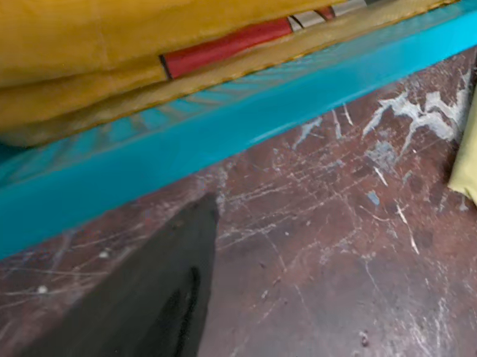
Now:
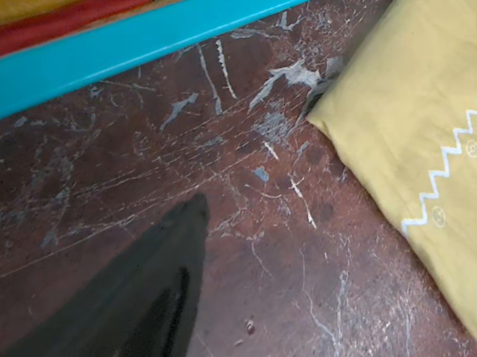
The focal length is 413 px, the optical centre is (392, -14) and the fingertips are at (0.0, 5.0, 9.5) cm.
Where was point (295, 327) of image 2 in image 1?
[401, 346]
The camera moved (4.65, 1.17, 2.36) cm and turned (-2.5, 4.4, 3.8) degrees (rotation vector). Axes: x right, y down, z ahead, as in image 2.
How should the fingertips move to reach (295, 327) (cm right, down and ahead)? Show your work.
Same point in image 1: (401, 346)
Lens distortion: small
Without the rotation = (401, 346) rotated by (2.5, -4.4, -3.8) degrees = (392, 315)
Disparity in x = 392 − 295 = 97 px
Pixels from centre = 392 − 392 = 0 px
Depth = (focal length × move right − pixels from centre × move ahead) ÷ disparity = (413 × 4.65 − 0 × 2.36) ÷ 97 = (1920.45 − 0) ÷ 97 = 1920.45 ÷ 97 = 19.8 cm
Right of the camera ≈ -4.7 cm
Down from the camera ≈ 15.4 cm
Offset = (right, down, depth) − fingertips = (-4.7, 15.4, 19.8) − (0.0, 5.0, 9.5) = (-4.7, 10.4, 10.3) cm
Would closing now pinch that exact spot? no
